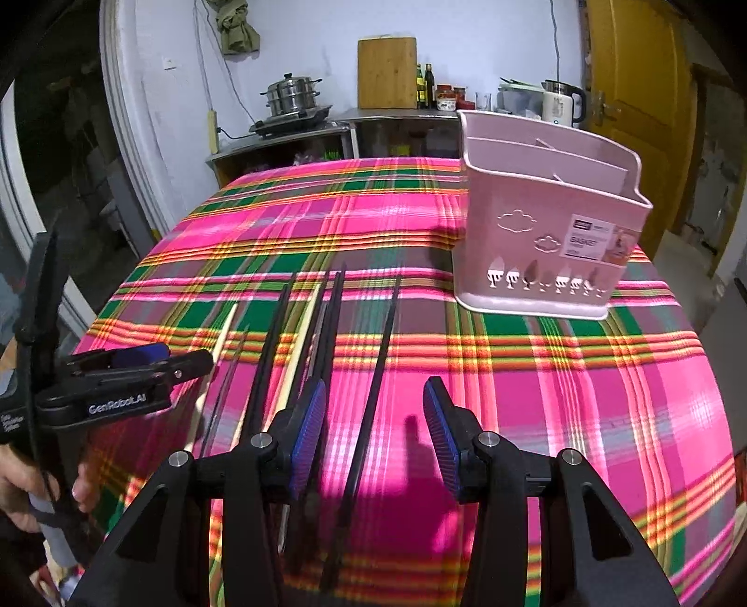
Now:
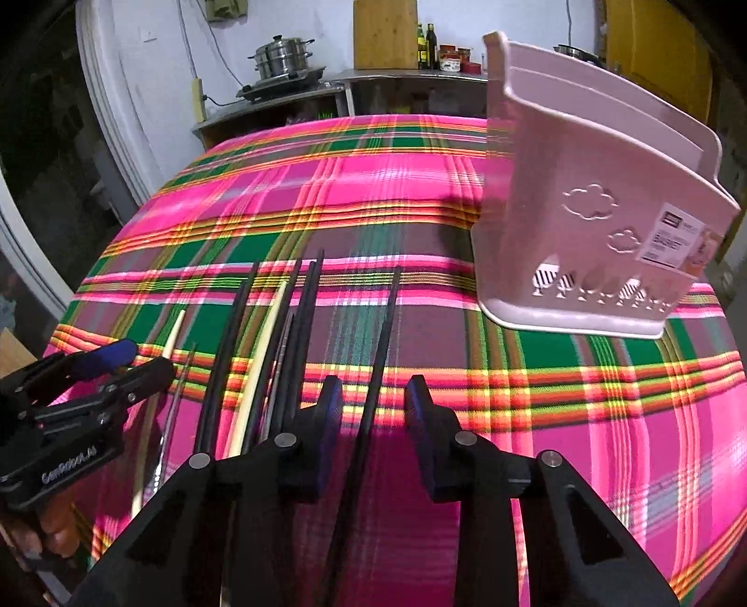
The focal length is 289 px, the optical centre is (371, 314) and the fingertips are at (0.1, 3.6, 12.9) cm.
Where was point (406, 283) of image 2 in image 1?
[405, 285]
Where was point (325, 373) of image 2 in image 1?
[350, 340]
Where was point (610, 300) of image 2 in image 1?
[549, 289]
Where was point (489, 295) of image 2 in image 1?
[461, 290]
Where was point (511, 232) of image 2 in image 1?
[470, 245]
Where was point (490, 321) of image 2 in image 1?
[463, 308]
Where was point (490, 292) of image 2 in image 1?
[461, 287]
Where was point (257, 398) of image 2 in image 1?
[301, 358]
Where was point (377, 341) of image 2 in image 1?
[385, 320]
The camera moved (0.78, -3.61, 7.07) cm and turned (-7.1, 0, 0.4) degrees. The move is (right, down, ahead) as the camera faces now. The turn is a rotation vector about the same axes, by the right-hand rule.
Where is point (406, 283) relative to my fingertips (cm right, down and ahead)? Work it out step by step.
Same point in image 1: (405, 285)
Lens distortion: small
Without the rotation = (405, 285) rotated by (7.1, 0, -0.4) degrees = (405, 248)
Shift in y = 248 - 283 = -35 px
Pixels from centre = 248 - 314 = -66 px
Depth = (focal length × move down - pixels from centre × move ahead) / shift = (289 × (-3.61) - (-66) × 7.07) / (-35) = (-1043.29 - (-466.62)) / (-35) = -576.67 / (-35) = 16.5 cm
Right of the camera = (x - centre x) × depth / focal length = (406 - 371) × 16.5 / 289 = 2.0 cm
Down from the camera = (y - centre y) × depth / focal length = (283 - 314) × 16.5 / 289 = -1.8 cm
From the fingertips = (right, down, depth) - fingertips = (2.0, -1.8, 16.5) - (0.1, 3.6, 12.9) = (1.9, -5.4, 3.6) cm
Between the fingers? no
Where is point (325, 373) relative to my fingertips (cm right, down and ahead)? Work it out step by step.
Same point in image 1: (350, 340)
Lens distortion: small
Without the rotation = (350, 340) rotated by (7.1, 0, -0.4) degrees = (350, 304)
Shift in y = 304 - 373 = -69 px
Pixels from centre = 304 - 314 = -10 px
Depth = (focal length × move down - pixels from centre × move ahead) / shift = (289 × (-3.61) - (-10) × 7.07) / (-69) = (-1043.29 - (-70.7)) / (-69) = -972.59 / (-69) = 14.1 cm
Right of the camera ≈ -2.3 cm
Down from the camera ≈ 3.0 cm
From the fingertips = (right, down, depth) - fingertips = (-2.3, 3.0, 14.1) - (0.1, 3.6, 12.9) = (-2.4, -0.6, 1.2) cm
Between the fingers? maybe
